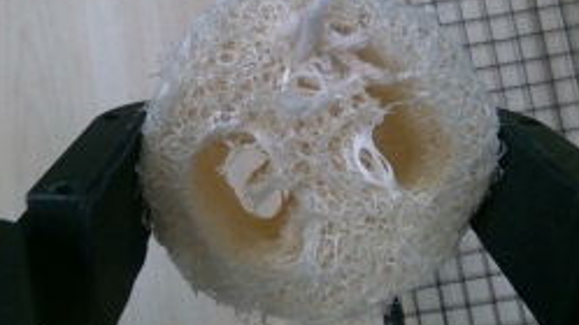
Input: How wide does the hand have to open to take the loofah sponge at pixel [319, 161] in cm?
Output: About 5.1 centimetres
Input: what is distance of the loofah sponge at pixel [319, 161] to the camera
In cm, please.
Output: About 7.2 centimetres
